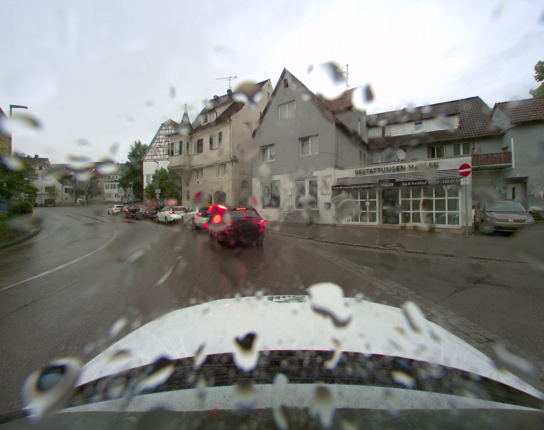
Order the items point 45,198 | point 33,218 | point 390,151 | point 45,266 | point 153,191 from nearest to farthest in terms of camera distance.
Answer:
point 45,266, point 33,218, point 390,151, point 153,191, point 45,198

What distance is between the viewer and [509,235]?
10.8m

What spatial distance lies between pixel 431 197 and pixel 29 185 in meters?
21.6

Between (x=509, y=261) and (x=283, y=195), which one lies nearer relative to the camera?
(x=509, y=261)

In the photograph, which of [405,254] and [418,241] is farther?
[418,241]

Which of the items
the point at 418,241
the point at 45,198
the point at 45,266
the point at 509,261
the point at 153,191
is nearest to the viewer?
the point at 509,261

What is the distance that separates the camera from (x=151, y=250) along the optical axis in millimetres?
8723

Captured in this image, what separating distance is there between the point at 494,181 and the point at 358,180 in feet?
43.8

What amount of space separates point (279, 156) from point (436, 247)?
13.0m

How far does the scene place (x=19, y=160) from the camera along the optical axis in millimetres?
14214

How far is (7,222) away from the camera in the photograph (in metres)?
12.0

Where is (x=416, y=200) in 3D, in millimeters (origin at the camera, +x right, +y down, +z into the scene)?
(8072, -834, 12865)

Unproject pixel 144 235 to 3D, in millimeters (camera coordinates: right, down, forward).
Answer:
(-6653, 1037, 12925)

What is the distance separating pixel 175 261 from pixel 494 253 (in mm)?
9415

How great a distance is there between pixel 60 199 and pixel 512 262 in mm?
89940

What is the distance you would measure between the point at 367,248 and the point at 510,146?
61.5ft

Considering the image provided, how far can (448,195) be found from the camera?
11.9 metres

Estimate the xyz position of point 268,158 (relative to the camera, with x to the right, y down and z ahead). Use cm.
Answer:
(-25, -462, 1934)

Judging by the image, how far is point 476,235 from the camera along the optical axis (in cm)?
1057

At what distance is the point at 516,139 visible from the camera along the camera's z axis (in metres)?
16.9

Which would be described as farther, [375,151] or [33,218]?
[375,151]

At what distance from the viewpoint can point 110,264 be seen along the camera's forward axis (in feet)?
22.7

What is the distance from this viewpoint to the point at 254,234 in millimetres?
8440
